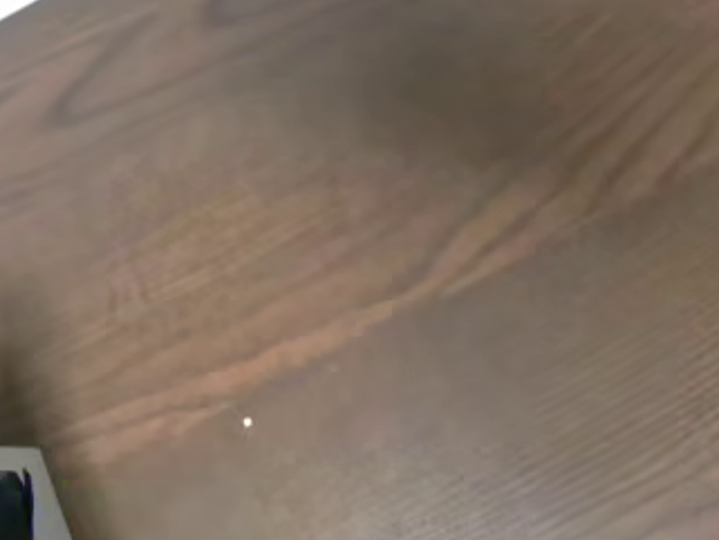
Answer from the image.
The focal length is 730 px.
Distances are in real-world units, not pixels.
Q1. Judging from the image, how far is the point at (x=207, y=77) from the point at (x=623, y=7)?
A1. 11.0 inches

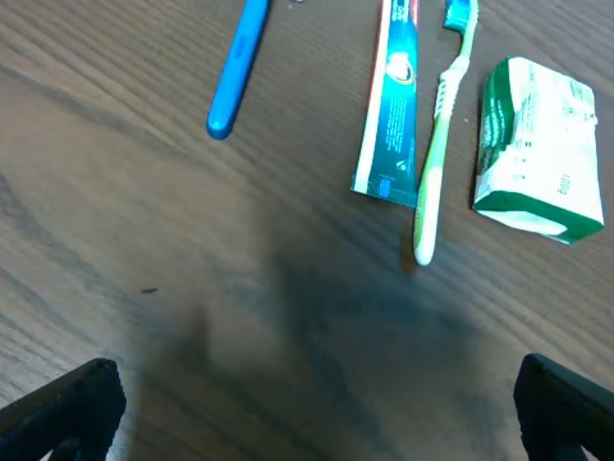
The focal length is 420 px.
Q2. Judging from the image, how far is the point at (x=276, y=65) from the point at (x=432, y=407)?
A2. 7.1 inches

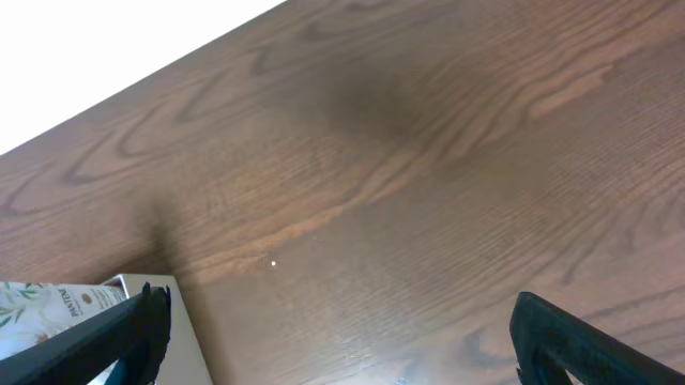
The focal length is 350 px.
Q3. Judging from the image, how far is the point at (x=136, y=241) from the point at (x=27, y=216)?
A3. 7.9 inches

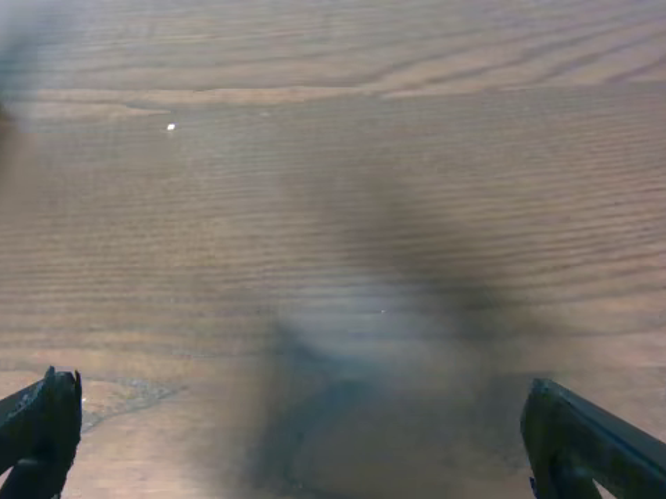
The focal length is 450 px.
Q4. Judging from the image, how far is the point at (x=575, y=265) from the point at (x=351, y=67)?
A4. 7.4 inches

